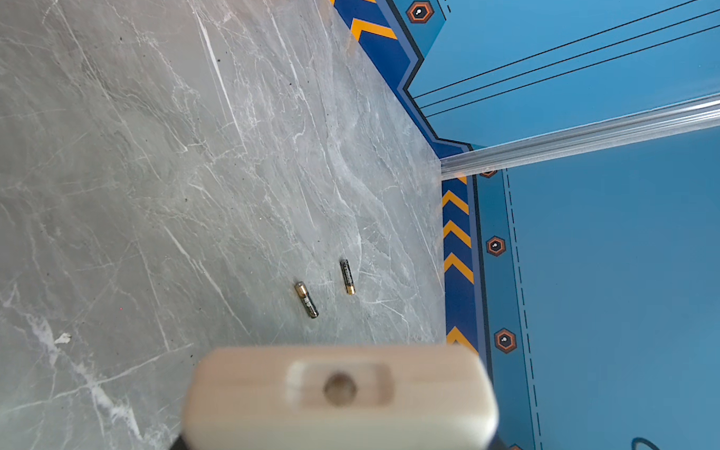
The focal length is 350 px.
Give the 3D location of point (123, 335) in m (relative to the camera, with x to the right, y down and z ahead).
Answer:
(-0.164, 0.070, 0.245)

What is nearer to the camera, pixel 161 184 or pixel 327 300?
pixel 161 184

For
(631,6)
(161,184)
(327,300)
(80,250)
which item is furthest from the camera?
(631,6)

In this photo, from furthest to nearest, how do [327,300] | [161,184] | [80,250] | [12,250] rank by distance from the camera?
1. [327,300]
2. [161,184]
3. [80,250]
4. [12,250]

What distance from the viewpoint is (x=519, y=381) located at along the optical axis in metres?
0.77

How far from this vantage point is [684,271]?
2.277 feet

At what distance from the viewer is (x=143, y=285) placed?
258 millimetres

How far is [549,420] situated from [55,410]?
780mm

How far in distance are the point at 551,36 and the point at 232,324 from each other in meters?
0.67

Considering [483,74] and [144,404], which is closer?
[144,404]

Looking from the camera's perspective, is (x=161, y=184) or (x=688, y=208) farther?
(x=688, y=208)

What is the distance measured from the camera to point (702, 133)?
2.428ft

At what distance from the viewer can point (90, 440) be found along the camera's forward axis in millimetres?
226

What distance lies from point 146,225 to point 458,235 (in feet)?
2.60

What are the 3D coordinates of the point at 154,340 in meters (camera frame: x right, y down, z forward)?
(-0.152, 0.078, 0.263)

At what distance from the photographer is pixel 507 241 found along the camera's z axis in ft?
2.86

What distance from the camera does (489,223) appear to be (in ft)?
2.97

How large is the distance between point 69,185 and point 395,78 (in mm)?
630

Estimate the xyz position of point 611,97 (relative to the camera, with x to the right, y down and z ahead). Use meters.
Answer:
(0.514, -0.248, 0.740)

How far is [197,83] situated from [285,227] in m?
0.17

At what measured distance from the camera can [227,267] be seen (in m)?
0.32

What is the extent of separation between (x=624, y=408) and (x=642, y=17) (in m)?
0.62

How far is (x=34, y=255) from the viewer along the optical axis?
20.4 centimetres
